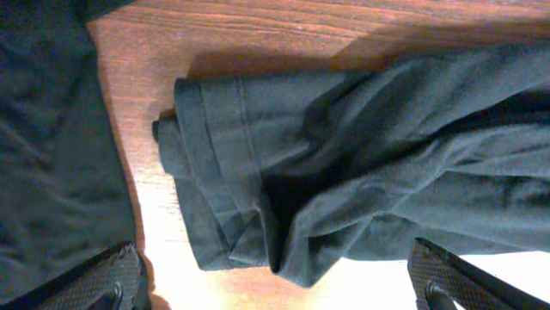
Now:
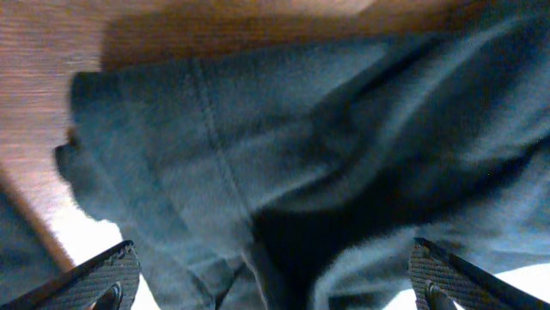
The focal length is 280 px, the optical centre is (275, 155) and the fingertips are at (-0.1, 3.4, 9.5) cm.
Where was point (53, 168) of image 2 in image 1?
[148, 136]
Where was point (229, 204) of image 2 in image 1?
[249, 161]
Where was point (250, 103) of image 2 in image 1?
[266, 101]
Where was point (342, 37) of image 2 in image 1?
[322, 69]
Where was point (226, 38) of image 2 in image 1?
[257, 66]
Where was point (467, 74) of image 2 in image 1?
[388, 91]
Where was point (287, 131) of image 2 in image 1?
[287, 120]
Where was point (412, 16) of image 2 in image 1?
[363, 60]
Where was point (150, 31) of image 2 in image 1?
[217, 61]
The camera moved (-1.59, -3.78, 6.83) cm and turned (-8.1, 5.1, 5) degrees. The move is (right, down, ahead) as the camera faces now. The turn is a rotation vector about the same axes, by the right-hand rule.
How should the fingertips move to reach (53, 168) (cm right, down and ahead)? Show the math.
In image 1: (148, 136)
Lens distortion: small
With the camera's turn undone = (148, 136) rotated by (8.1, -5.1, -5) degrees = (111, 107)
Disparity in y = 107 − 168 = -61 px
Pixels from centre = 107 − 155 = -48 px
Depth = (focal length × move down − pixels from centre × move ahead) / disparity = (280 × (-3.78) − (-48) × 6.83) / (-61) = (-1058.4 − (-327.84)) / (-61) = -730.56 / (-61) = 12.0 cm
Right of the camera = (x − centre x) × depth / focal length = (53 − 275) × 12.0 / 280 = -9.5 cm
Down from the camera = (y − centre y) × depth / focal length = (168 − 155) × 12.0 / 280 = 0.6 cm
Offset = (right, down, depth) − fingertips = (-9.5, 0.6, 12.0) − (-0.1, 3.4, 9.5) = (-9.4, -2.8, 2.5) cm
Between the fingers? no
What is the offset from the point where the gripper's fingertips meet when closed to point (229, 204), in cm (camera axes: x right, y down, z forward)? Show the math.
In image 1: (249, 161)
Lens distortion: small
With the camera's turn undone = (249, 161) rotated by (8.1, -5.1, -5) degrees = (222, 125)
Disparity in y = 125 − 204 = -79 px
Pixels from centre = 125 − 155 = -30 px
Depth = (focal length × move down − pixels from centre × move ahead) / disparity = (280 × (-3.78) − (-30) × 6.83) / (-79) = (-1058.4 − (-204.9)) / (-79) = -853.5 / (-79) = 10.8 cm
Right of the camera = (x − centre x) × depth / focal length = (229 − 275) × 10.8 / 280 = -1.8 cm
Down from the camera = (y − centre y) × depth / focal length = (204 − 155) × 10.8 / 280 = 1.9 cm
Offset = (right, down, depth) − fingertips = (-1.8, 1.9, 10.8) − (-0.1, 3.4, 9.5) = (-1.7, -1.5, 1.3) cm
Between the fingers? no
